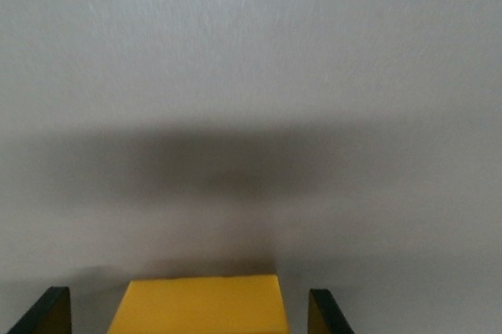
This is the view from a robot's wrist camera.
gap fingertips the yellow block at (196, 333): 3 cm
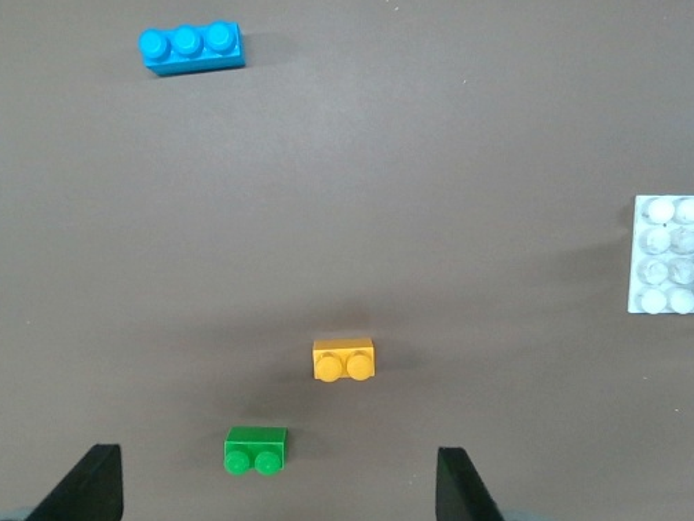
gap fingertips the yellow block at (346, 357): 40 cm
